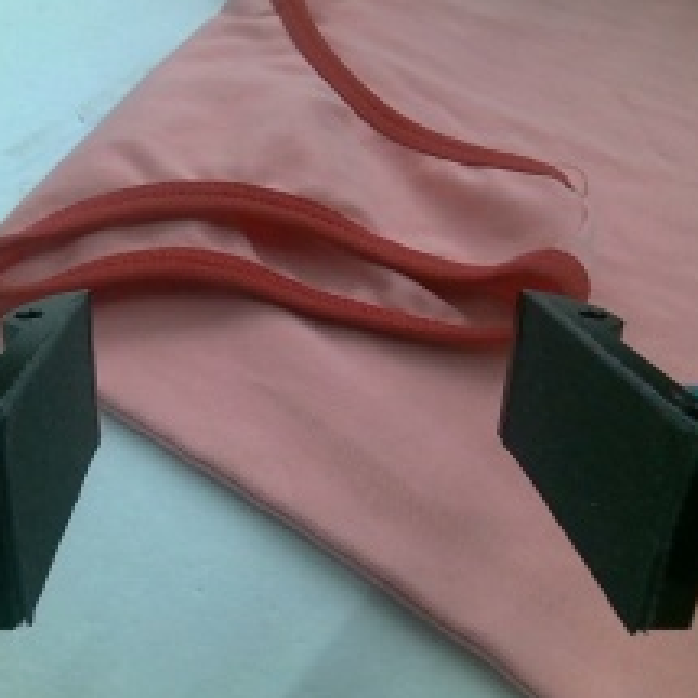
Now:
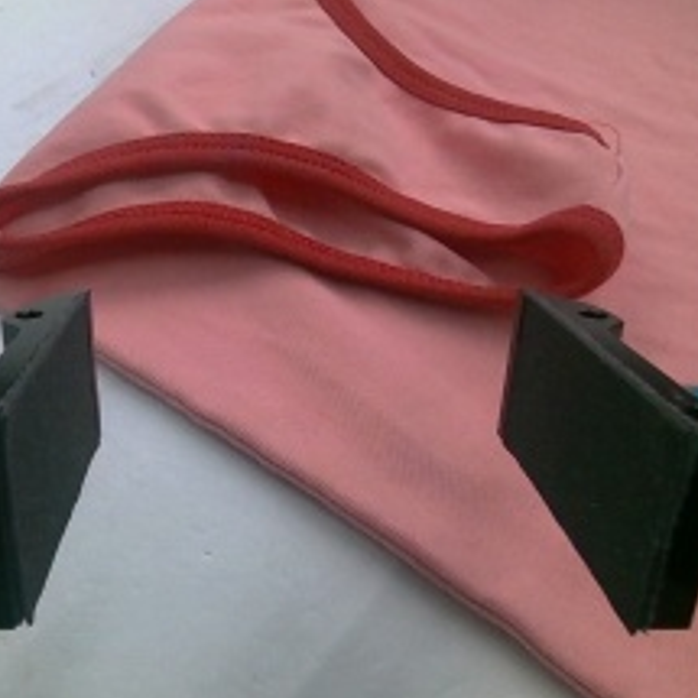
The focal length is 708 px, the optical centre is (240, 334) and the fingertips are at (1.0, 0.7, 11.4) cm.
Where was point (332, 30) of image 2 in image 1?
[311, 76]
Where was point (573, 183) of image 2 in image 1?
[541, 225]
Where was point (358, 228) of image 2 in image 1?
[339, 271]
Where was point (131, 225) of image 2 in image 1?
[122, 271]
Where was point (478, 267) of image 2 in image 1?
[454, 306]
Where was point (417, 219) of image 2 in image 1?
[395, 260]
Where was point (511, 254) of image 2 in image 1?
[484, 294]
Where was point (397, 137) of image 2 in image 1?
[375, 181]
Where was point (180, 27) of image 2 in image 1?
[165, 74]
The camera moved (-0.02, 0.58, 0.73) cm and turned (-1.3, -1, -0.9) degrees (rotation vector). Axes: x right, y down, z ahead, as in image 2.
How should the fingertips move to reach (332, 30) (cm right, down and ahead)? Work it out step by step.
In image 1: (311, 76)
Lens distortion: small
Corrected for the turn = (311, 76) rotated by (1.3, 1, 0.9) degrees = (328, 58)
Disparity in y = 58 - 30 = 28 px
Pixels from centre = 58 - 334 = -276 px
Depth = (focal length * move down - pixels from centre * move ahead) / disparity = (708 * 0.58 - (-276) * 0.73) / 28 = (410.64 - (-201.48)) / 28 = 612.12 / 28 = 21.9 cm
Right of the camera = (x - centre x) * depth / focal length = (332 - 240) * 21.9 / 708 = 2.8 cm
Down from the camera = (y - centre y) * depth / focal length = (30 - 334) * 21.9 / 708 = -9.4 cm
From the fingertips = (right, down, depth) - fingertips = (2.8, -9.4, 21.9) - (1.0, 0.7, 11.4) = (1.8, -10.1, 10.5) cm
Between the fingers? no
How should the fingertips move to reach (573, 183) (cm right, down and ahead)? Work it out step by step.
In image 1: (541, 225)
Lens distortion: small
Corrected for the turn = (541, 225) rotated by (1.3, 1, 0.9) degrees = (559, 212)
Disparity in y = 212 - 183 = 29 px
Pixels from centre = 212 - 334 = -122 px
Depth = (focal length * move down - pixels from centre * move ahead) / disparity = (708 * 0.58 - (-122) * 0.73) / 29 = (410.64 - (-89.06)) / 29 = 499.7 / 29 = 17.2 cm
Right of the camera = (x - centre x) * depth / focal length = (573 - 240) * 17.2 / 708 = 8.1 cm
Down from the camera = (y - centre y) * depth / focal length = (183 - 334) * 17.2 / 708 = -3.7 cm
From the fingertips = (right, down, depth) - fingertips = (8.1, -3.7, 17.2) - (1.0, 0.7, 11.4) = (7.1, -4.4, 5.8) cm
Between the fingers? no
